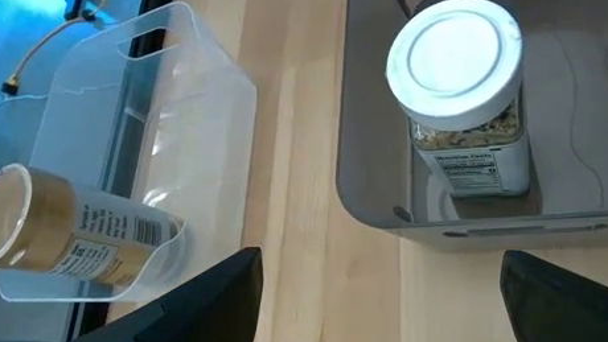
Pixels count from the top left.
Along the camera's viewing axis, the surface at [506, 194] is 8.5 inches out.
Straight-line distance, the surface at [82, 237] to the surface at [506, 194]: 9.3 inches.
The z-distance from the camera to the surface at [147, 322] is 2.6 inches.
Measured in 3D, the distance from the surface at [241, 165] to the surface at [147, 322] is 10.2 inches.
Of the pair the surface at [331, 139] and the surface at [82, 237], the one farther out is the surface at [331, 139].
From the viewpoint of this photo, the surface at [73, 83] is 13.9 inches away.
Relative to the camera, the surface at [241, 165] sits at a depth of 12.7 inches.
